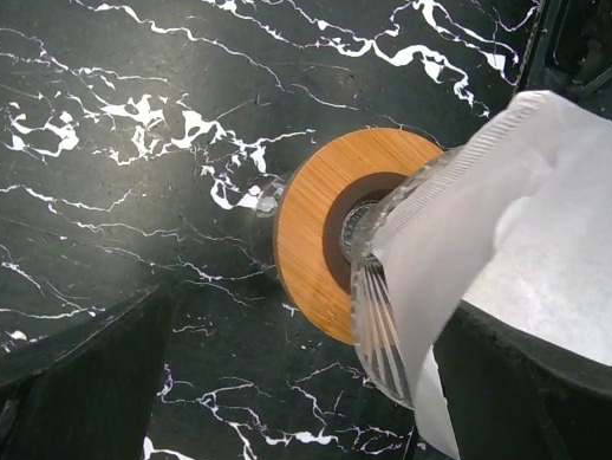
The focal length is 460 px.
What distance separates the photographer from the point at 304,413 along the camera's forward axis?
0.353 meters

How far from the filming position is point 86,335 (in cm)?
9.9

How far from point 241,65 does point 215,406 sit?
0.247m

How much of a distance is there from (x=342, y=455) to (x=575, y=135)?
1.053 ft

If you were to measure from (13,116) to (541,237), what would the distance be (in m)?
0.311

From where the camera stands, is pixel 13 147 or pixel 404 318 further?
pixel 13 147

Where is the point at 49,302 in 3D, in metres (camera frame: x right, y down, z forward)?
(-0.170, 0.048, 0.303)

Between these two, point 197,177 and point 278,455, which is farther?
point 278,455

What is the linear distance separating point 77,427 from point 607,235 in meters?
0.149

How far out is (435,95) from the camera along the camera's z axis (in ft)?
1.237

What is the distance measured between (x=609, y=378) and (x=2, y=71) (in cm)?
34.9

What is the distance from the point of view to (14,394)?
0.225ft

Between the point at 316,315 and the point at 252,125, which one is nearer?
the point at 316,315

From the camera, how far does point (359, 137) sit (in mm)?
205

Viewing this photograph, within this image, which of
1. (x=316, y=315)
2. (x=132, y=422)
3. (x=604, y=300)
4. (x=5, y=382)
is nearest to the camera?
(x=5, y=382)

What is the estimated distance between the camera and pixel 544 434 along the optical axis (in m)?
0.076

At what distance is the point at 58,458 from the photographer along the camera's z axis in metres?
0.081

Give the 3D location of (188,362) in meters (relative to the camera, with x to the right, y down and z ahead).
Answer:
(-0.084, 0.094, 0.328)

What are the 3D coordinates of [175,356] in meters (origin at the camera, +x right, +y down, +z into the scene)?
(-0.092, 0.090, 0.326)

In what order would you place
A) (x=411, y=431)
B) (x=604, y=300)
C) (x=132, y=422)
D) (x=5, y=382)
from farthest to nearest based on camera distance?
1. (x=411, y=431)
2. (x=604, y=300)
3. (x=132, y=422)
4. (x=5, y=382)

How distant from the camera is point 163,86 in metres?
0.320

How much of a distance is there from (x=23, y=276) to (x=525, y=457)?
0.311 m

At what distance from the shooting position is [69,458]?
8.4 centimetres
